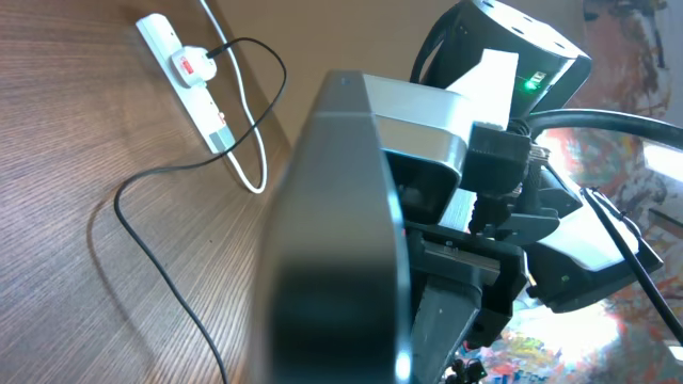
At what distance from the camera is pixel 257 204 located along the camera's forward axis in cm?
59.9

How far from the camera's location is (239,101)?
704 millimetres

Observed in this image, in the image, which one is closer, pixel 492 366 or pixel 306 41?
pixel 306 41

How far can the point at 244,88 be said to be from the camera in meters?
0.772

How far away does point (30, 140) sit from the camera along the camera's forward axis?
261 mm

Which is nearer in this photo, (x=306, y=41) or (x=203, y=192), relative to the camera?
(x=203, y=192)

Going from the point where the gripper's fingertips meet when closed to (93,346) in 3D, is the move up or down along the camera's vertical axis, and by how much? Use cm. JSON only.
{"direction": "down", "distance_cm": 7.7}

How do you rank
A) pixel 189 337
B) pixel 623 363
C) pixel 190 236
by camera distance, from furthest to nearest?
pixel 623 363 > pixel 190 236 > pixel 189 337

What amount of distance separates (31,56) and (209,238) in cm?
24.3

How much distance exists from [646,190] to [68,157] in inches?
142.44

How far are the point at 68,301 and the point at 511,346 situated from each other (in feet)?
12.786

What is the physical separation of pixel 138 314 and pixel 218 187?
232 mm

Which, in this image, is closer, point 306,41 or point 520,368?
point 306,41

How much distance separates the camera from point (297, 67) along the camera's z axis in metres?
0.865

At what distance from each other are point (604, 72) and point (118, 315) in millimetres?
3143

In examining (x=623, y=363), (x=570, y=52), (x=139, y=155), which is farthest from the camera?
(x=623, y=363)

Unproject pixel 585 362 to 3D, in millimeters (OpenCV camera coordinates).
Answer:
(2424, 1686, 3413)

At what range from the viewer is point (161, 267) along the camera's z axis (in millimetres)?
333

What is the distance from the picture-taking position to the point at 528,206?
20.7 cm

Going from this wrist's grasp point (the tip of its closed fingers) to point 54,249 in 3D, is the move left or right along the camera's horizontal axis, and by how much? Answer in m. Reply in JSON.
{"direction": "left", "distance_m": 0.207}

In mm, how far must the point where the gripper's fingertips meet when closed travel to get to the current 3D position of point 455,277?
45

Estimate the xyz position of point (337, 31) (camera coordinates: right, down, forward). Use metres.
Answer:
(-0.011, -0.387, 0.825)

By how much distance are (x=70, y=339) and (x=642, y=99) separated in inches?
133.57

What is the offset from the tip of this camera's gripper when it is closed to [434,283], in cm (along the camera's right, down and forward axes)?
(3.2, -0.4, 2.0)

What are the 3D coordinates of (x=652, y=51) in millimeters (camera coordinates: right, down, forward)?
(2169, -989, 2397)

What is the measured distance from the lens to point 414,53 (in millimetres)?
842

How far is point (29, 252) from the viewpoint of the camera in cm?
23.1
